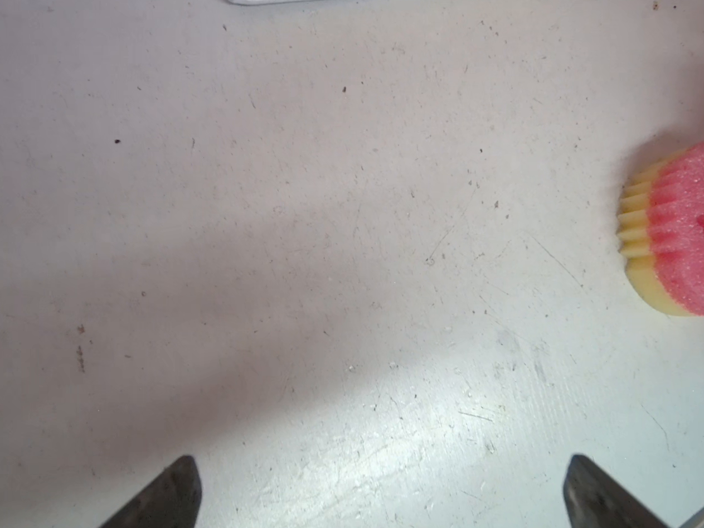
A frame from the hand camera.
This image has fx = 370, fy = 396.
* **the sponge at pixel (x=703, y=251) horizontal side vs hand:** right
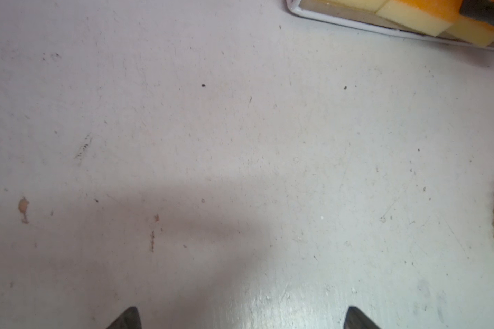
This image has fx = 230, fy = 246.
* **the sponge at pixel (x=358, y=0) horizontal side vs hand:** right
